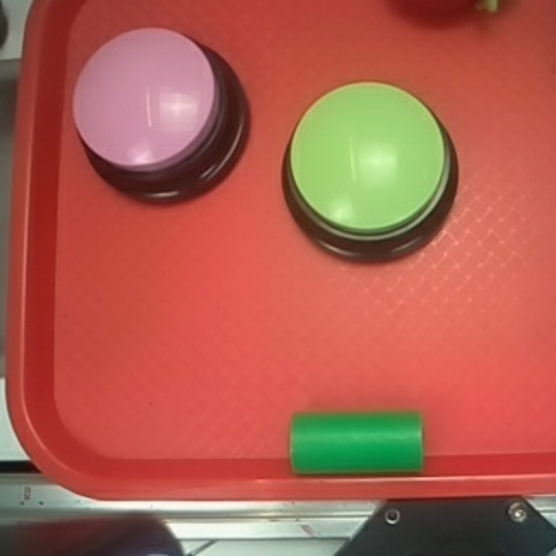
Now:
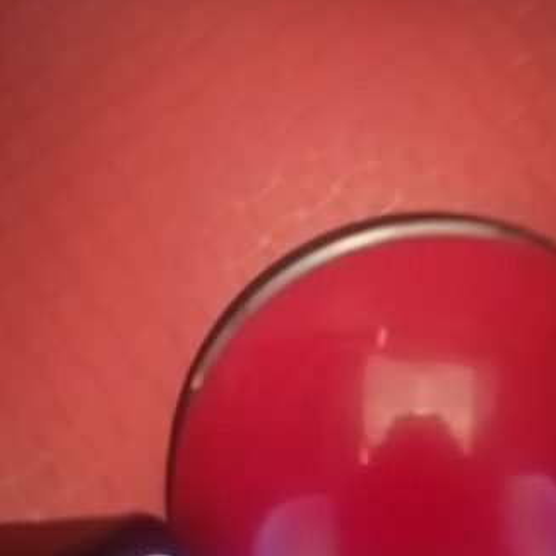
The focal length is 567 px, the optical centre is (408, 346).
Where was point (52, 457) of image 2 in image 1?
[539, 296]
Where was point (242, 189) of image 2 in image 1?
out of view
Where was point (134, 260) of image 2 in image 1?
[553, 223]
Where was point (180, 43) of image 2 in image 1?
[550, 142]
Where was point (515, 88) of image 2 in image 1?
out of view
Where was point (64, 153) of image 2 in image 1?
[518, 188]
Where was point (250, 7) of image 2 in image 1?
out of view
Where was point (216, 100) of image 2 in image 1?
out of view
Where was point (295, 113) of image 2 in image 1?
out of view
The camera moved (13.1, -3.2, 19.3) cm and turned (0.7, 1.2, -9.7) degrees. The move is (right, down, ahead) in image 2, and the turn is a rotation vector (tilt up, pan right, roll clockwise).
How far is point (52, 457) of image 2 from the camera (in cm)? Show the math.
Same point in image 1: (539, 296)
Lens distortion: too large to triangulate
Depth ≈ 10.1 cm
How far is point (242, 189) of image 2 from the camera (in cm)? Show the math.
Same point in image 1: out of view, so can't triangulate
Depth ≈ 10.7 cm
